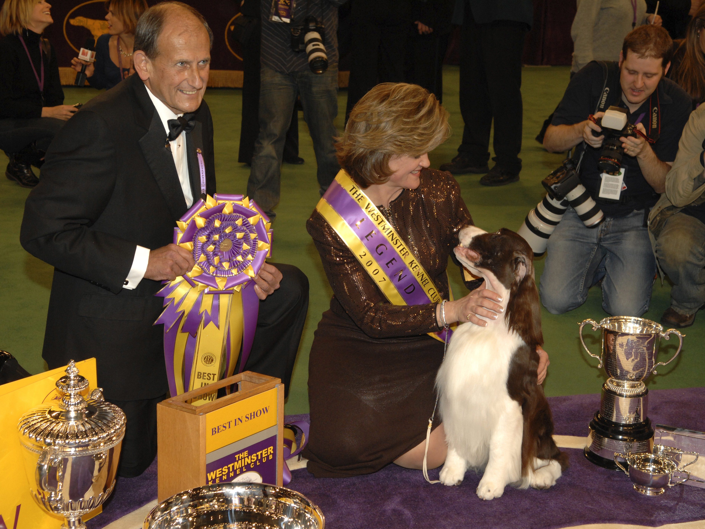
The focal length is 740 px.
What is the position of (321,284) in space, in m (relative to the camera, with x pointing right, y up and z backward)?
(-0.19, -0.12, -4.46)

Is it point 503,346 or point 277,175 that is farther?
point 277,175

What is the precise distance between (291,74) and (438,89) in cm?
346

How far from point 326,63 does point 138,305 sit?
115 inches

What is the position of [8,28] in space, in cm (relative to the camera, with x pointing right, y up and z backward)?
(-271, 186, -588)

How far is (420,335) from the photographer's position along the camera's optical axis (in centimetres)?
289

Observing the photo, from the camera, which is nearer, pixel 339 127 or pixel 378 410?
pixel 378 410

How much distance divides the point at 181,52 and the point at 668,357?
9.25ft

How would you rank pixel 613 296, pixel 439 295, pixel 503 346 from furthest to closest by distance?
pixel 613 296 → pixel 439 295 → pixel 503 346

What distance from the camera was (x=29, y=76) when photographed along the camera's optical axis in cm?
593

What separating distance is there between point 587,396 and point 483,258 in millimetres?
1249

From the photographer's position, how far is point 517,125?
6.63 metres

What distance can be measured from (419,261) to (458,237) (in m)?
0.17

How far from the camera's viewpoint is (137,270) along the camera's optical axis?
2.48m

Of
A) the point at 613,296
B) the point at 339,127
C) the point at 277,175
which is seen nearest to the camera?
the point at 613,296

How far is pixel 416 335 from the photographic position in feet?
9.15

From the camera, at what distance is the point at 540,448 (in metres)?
2.57

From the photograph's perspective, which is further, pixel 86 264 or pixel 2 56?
pixel 2 56

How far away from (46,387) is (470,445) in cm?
138

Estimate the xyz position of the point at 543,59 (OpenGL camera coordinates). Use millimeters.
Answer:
(3928, 4201, -15059)

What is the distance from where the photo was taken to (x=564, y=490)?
2592mm

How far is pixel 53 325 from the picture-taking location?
2574 millimetres

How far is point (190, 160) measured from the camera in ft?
9.15
